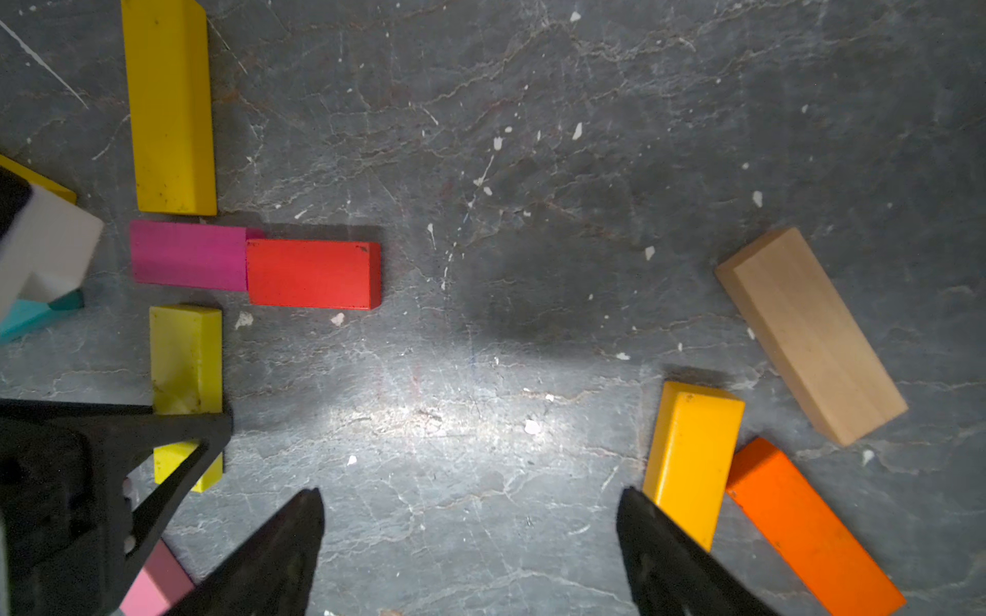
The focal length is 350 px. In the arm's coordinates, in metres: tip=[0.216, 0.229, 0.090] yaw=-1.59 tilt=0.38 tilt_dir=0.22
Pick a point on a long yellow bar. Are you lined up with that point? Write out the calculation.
Long yellow bar: at (700, 416)
Where the gripper would land: (497, 398)
Offset right in the picture ≈ 0.091 m
Offset up in the picture ≈ 0.000 m
Picture right, in the arm's axes = (cos(yaw), sin(yaw)) = (cos(-1.59), sin(-1.59)) = (-0.019, -1.000)
Picture up, in the arm's axes = (-sin(yaw), cos(yaw)) = (1.000, -0.019)
Move = offset right × picture right + offset up × picture up = 0.091 × (-0.019, -1.000) + 0.000 × (1.000, -0.019) = (-0.002, -0.091) m
Target = tip + move = (0.216, 0.229) + (-0.002, -0.091) = (0.214, 0.138) m
Length of the move = √((-0.002)² + (-0.091)²) = 0.091 m
Lined up (within 0.02 m)? 0.091 ≥ 0.02, so no
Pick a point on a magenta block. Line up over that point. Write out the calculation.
Magenta block: at (179, 253)
Where the gripper would land: (497, 398)
Offset right in the picture ≈ -0.151 m
Offset up in the picture ≈ 0.067 m
Picture right, in the arm's axes = (cos(yaw), sin(yaw)) = (cos(-1.59), sin(-1.59)) = (-0.019, -1.000)
Picture up, in the arm's axes = (-sin(yaw), cos(yaw)) = (1.000, -0.019)
Move = offset right × picture right + offset up × picture up = -0.151 × (-0.019, -1.000) + 0.067 × (1.000, -0.019) = (0.070, 0.150) m
Target = tip + move = (0.216, 0.229) + (0.070, 0.150) = (0.286, 0.379) m
Length of the move = √(0.070² + 0.150²) = 0.166 m
Lined up to begin with (within 0.02 m)? 0.166 ≥ 0.02, so no
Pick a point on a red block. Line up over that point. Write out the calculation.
Red block: at (299, 272)
Where the gripper would land: (497, 398)
Offset right in the picture ≈ -0.092 m
Offset up in the picture ≈ 0.058 m
Picture right, in the arm's axes = (cos(yaw), sin(yaw)) = (cos(-1.59), sin(-1.59)) = (-0.019, -1.000)
Picture up, in the arm's axes = (-sin(yaw), cos(yaw)) = (1.000, -0.019)
Move = offset right × picture right + offset up × picture up = -0.092 × (-0.019, -1.000) + 0.058 × (1.000, -0.019) = (0.060, 0.091) m
Target = tip + move = (0.216, 0.229) + (0.060, 0.091) = (0.276, 0.320) m
Length of the move = √(0.060² + 0.091²) = 0.109 m
Lined up to begin with (within 0.02 m)? 0.109 ≥ 0.02, so no
